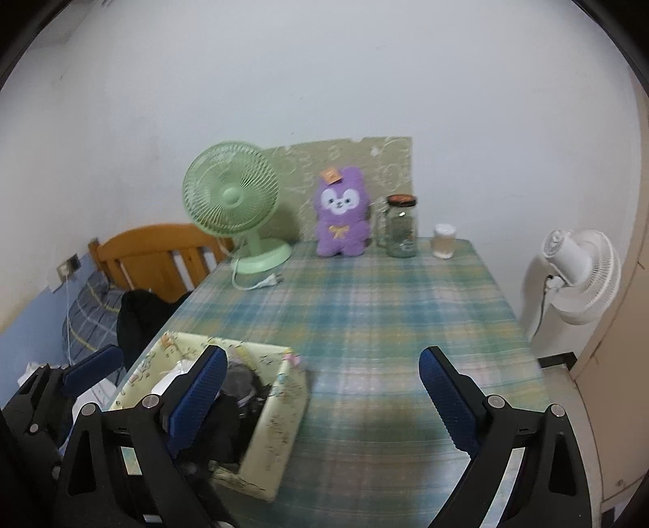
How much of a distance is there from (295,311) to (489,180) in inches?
23.97

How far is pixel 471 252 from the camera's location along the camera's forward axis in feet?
1.86

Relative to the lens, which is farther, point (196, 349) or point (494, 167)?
point (494, 167)

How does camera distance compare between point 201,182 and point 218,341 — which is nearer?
point 218,341

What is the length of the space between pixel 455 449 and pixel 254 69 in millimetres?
868

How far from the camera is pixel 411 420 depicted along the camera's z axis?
254 mm

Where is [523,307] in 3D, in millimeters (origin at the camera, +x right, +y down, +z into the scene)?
(754, 103, 709)

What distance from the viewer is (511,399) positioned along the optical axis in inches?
9.20

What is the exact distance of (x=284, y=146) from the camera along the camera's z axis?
59.5 centimetres

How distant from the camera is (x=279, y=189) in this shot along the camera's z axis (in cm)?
66.6

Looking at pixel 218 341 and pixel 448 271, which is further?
pixel 448 271

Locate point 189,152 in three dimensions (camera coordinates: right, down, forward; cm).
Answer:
(-41.5, -39.8, 62.7)

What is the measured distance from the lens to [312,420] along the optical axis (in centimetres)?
27.7

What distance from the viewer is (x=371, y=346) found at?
0.37 metres

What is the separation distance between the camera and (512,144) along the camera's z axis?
0.46 meters

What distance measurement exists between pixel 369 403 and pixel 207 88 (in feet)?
2.76

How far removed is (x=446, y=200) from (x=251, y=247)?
54.4cm
